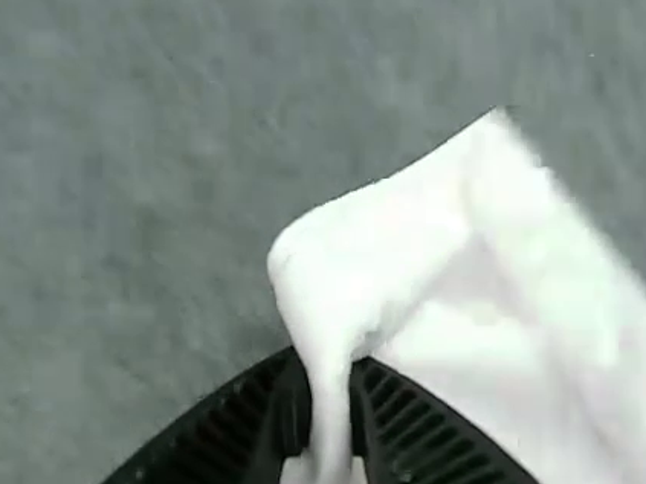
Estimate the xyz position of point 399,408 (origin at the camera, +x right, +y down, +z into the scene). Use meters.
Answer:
(0.012, 0.027, 0.112)

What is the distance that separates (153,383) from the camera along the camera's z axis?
0.185m

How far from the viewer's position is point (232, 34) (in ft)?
0.578

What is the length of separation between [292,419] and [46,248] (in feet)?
0.315

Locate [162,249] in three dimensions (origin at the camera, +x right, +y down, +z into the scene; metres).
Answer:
(-0.041, 0.002, 0.182)

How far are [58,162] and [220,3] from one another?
57 millimetres

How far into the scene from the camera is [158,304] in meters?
0.183

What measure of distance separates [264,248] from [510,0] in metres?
0.089

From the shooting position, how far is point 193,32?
0.577 feet

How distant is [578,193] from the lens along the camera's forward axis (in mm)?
178

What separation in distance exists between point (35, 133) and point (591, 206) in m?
0.143

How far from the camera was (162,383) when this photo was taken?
0.185 meters

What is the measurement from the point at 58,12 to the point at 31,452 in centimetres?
11.3

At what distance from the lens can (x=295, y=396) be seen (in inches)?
4.67

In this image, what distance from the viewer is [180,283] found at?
182 millimetres

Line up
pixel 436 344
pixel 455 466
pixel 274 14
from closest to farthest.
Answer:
pixel 455 466, pixel 436 344, pixel 274 14

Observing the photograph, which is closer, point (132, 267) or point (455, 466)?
point (455, 466)

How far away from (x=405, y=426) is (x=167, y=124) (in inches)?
4.18

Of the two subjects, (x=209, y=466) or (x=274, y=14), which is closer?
(x=209, y=466)

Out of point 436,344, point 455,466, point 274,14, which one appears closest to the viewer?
point 455,466

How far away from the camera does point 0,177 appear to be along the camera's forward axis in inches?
7.10

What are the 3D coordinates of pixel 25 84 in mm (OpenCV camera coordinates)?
(-74, -39, 178)

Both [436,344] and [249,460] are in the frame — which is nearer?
[249,460]
